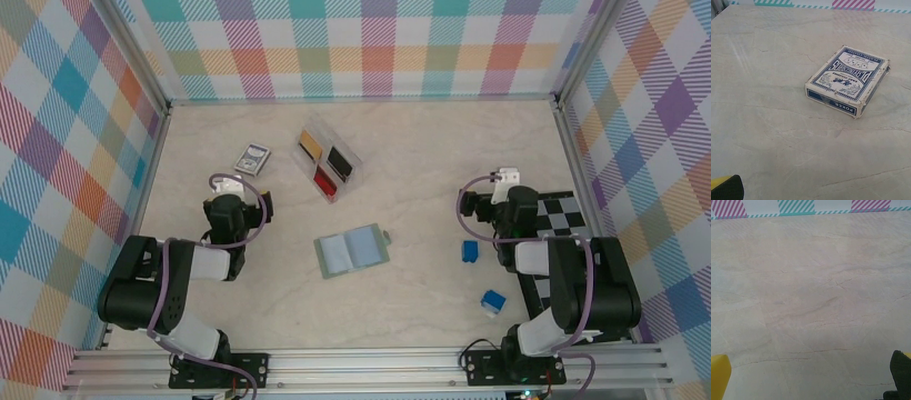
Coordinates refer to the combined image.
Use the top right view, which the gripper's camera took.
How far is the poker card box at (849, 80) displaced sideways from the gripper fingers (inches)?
right: 0.7 inches
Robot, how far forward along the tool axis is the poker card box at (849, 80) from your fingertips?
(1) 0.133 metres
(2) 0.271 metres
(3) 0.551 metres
1
